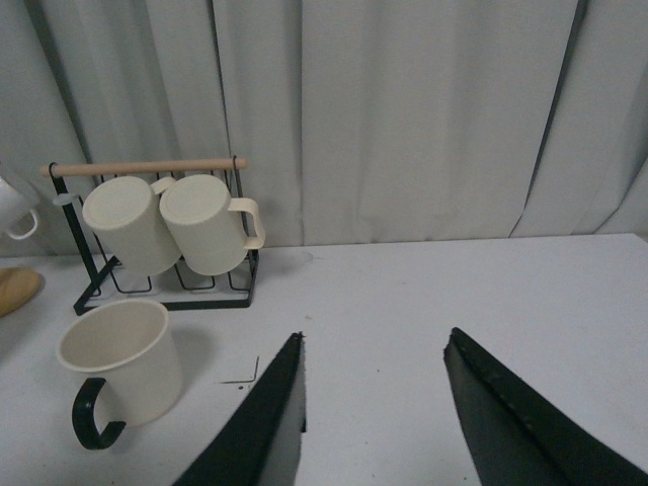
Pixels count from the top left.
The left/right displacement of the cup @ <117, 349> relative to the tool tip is 220 millimetres to the left.
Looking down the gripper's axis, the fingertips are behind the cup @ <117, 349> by 225 millimetres.
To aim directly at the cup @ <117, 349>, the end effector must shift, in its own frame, down.
